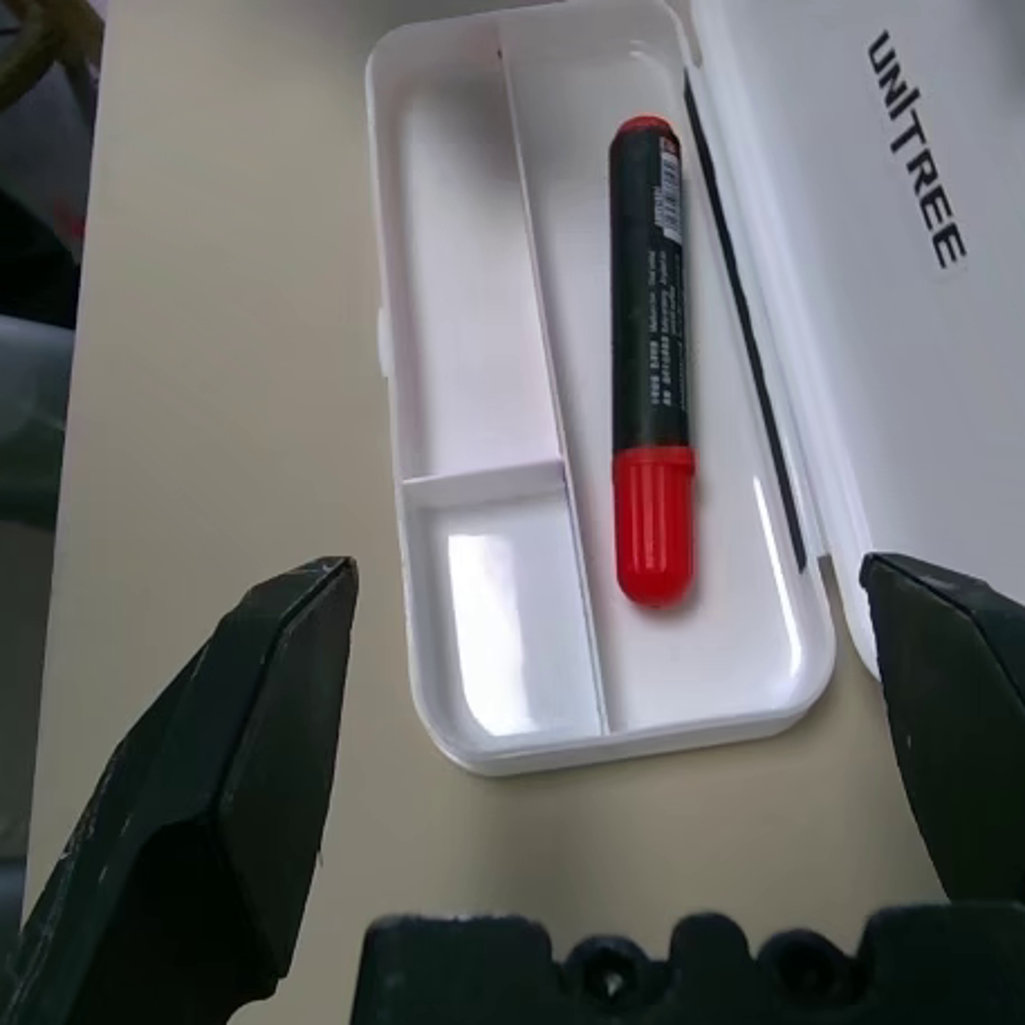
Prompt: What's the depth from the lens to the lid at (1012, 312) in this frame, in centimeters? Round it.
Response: 14 cm, roughly.

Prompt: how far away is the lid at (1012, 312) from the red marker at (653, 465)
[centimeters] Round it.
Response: approx 7 cm

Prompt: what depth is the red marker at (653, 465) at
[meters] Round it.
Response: 0.19 m or so.

